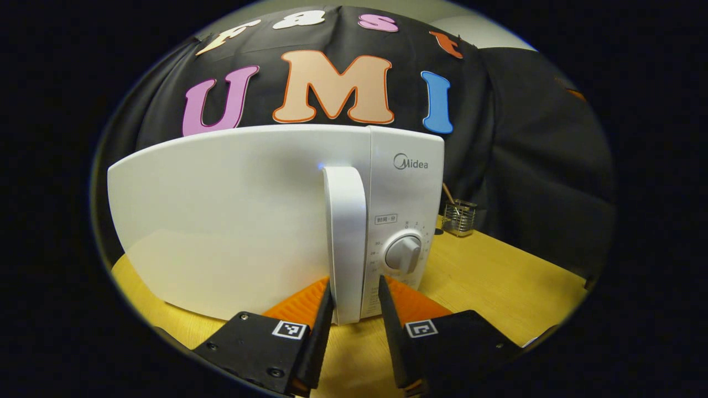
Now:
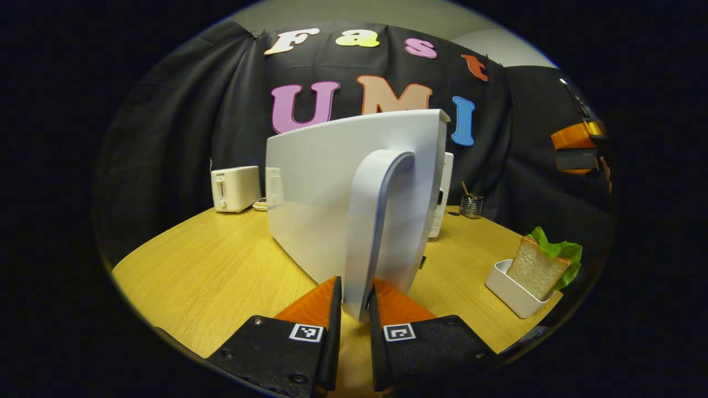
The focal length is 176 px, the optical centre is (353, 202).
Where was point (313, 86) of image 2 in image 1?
[228, 76]
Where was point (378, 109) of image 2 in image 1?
[309, 90]
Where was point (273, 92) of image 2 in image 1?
[188, 92]
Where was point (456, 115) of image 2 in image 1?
[427, 94]
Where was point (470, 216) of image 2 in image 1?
[459, 234]
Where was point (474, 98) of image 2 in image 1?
[448, 74]
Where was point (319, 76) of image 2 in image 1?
[240, 64]
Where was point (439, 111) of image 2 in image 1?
moved
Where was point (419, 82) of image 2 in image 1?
[373, 54]
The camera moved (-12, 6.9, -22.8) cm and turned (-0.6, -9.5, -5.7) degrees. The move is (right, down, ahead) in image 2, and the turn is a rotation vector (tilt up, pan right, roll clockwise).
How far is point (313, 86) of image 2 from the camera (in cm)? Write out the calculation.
In image 1: (228, 76)
Lens distortion: too large to triangulate
Estimated depth ≈ 57.4 cm
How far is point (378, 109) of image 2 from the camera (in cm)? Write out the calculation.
In image 1: (309, 90)
Lens distortion: too large to triangulate
Estimated depth ≈ 60.7 cm
